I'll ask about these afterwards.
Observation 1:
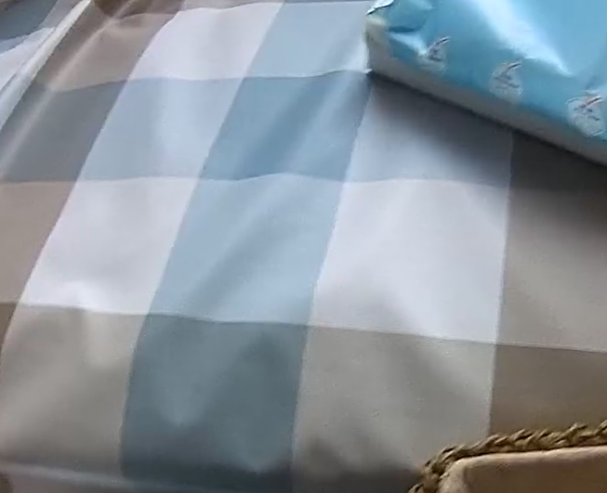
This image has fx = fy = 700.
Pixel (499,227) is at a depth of 9.3in.
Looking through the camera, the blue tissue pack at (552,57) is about 8.7in away.
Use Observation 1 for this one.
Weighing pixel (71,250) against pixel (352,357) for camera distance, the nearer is pixel (352,357).
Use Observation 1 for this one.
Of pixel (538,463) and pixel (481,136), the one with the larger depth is pixel (481,136).
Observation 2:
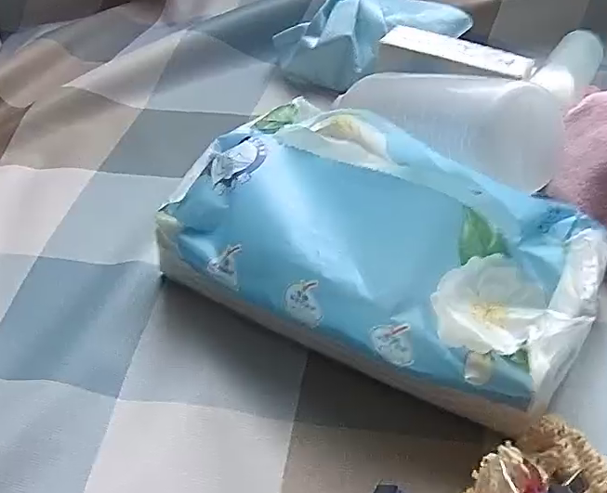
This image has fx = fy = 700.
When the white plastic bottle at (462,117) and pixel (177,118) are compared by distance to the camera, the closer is the white plastic bottle at (462,117).
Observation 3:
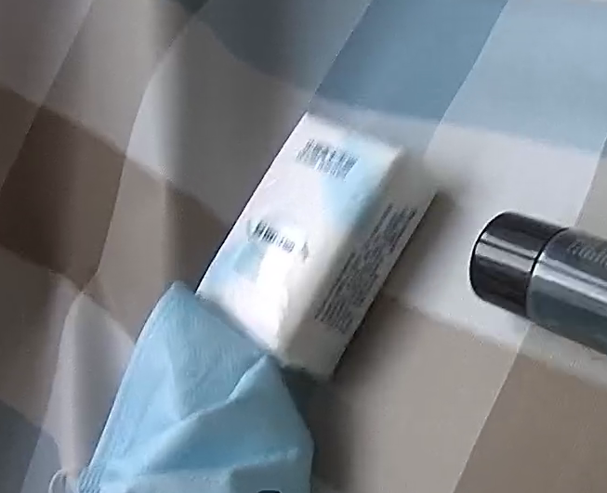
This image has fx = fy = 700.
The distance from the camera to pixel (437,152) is 9.0in.
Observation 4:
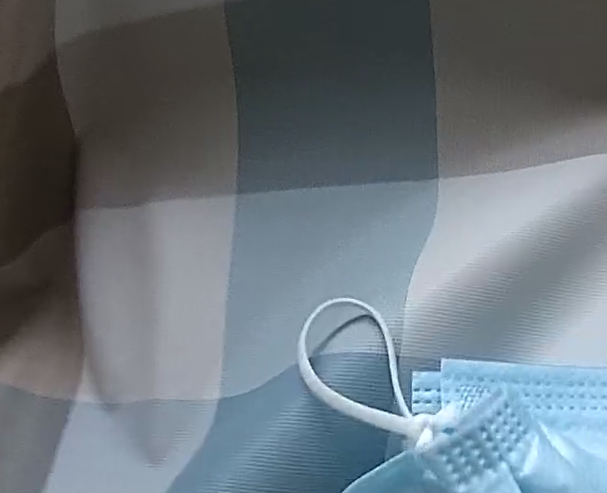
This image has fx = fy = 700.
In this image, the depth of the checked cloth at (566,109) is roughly 7.3in.
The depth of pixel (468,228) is 7.0in.
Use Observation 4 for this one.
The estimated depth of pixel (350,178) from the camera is 8.1in.
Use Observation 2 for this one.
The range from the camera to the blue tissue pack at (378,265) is 8.1in.
